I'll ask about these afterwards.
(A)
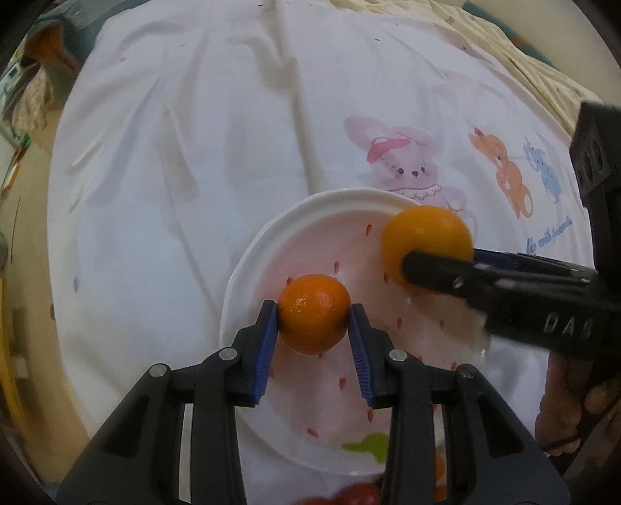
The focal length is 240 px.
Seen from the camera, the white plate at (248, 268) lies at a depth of 13.5 cm.
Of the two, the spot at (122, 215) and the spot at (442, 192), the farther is the spot at (442, 192).
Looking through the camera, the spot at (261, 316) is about 10.5 cm away.
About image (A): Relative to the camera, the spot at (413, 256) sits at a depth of 12.4 cm.
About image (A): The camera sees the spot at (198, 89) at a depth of 18.5 cm.
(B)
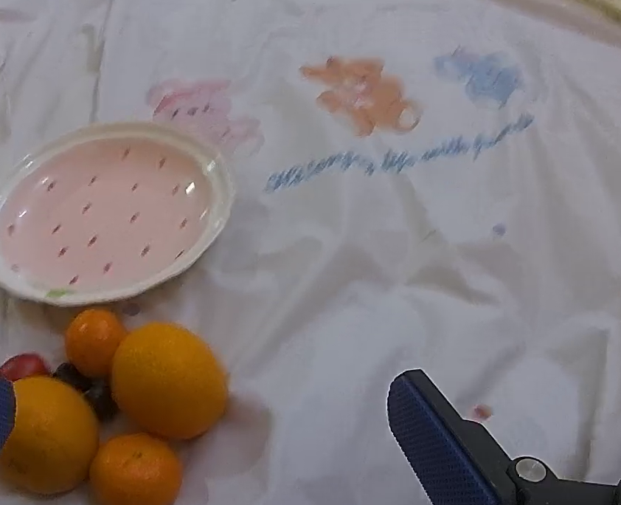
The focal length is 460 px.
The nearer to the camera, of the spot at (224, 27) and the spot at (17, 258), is the spot at (17, 258).
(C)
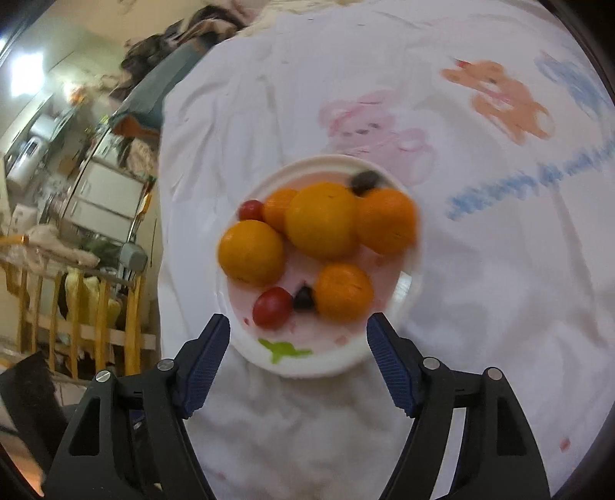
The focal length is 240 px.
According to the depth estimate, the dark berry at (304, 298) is 18.5 cm from the camera.
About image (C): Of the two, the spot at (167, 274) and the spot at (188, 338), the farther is the spot at (167, 274).
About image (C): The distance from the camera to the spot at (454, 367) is 11.6 cm.
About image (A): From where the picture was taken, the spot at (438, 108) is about 23.8 cm away.
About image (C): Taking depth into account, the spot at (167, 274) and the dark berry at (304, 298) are 20.6 cm apart.
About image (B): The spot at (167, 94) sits 42.9 cm from the camera.
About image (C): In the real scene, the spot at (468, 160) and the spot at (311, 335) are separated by 19.6 cm, point to point.
